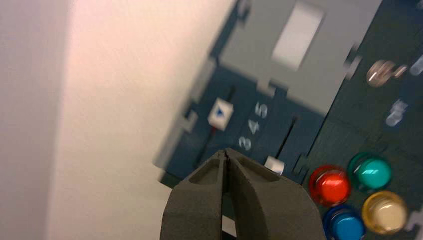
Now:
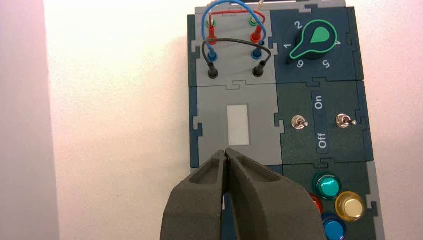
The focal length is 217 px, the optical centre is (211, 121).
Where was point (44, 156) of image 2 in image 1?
[58, 58]
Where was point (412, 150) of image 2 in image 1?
out of view
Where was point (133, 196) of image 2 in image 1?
[159, 138]
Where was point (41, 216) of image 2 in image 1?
[41, 131]
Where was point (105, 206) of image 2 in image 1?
[120, 140]
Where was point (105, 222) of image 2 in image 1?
[116, 159]
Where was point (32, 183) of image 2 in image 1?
[37, 88]
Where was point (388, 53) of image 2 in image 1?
out of view
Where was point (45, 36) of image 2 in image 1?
out of view
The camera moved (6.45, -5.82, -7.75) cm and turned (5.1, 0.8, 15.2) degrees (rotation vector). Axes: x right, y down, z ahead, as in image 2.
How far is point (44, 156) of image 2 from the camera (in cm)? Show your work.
Same point in image 1: (58, 58)
Lens distortion: small
With the camera's turn undone = (58, 58) rotated by (-5.1, -0.8, -15.2) degrees = (47, 120)
Shift in y = 120 - 156 = -36 px
Pixels from centre = 120 - 121 = -1 px
Depth = (focal length * move down - pixels from centre * move ahead) / shift = (217 * (-5.82) - (-1) * (-7.75)) / (-36) = (-1262.94 - 7.75) / (-36) = -1270.69 / (-36) = 35.3 cm
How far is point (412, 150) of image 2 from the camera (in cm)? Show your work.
Same point in image 1: out of view, so can't triangulate
Depth ~ 33.9 cm
